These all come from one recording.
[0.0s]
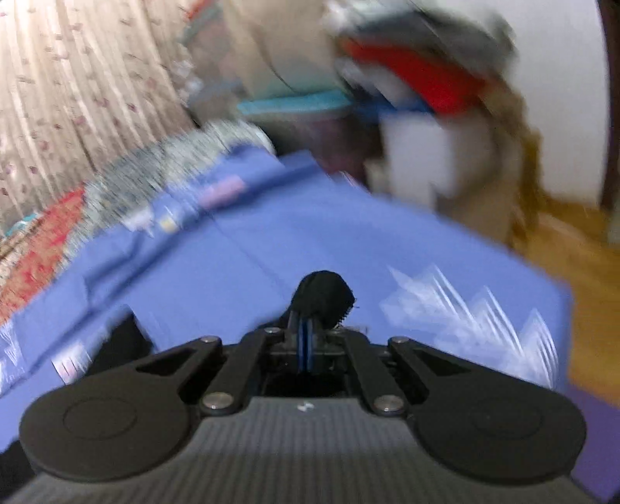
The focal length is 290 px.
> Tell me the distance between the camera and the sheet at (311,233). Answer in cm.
42.3
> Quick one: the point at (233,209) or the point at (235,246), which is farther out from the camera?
point at (233,209)
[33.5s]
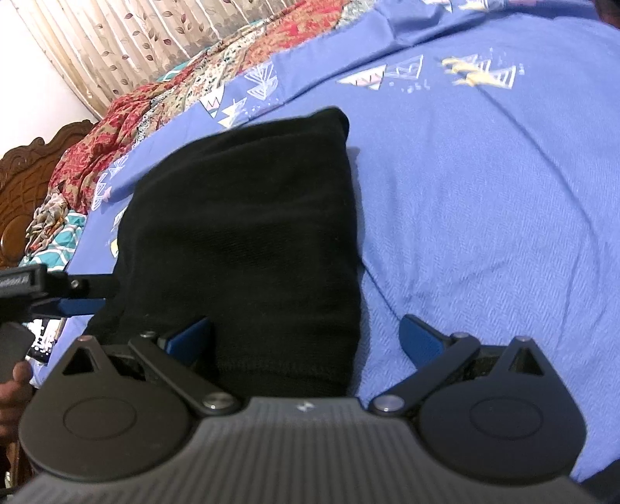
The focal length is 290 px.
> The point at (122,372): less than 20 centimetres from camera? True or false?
true
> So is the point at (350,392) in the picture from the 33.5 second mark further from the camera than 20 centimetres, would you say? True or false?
false
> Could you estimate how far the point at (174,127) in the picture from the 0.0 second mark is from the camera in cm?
116.2
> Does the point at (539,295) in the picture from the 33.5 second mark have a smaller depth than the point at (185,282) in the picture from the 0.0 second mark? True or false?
true
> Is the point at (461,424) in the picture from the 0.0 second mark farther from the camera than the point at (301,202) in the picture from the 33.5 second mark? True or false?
false
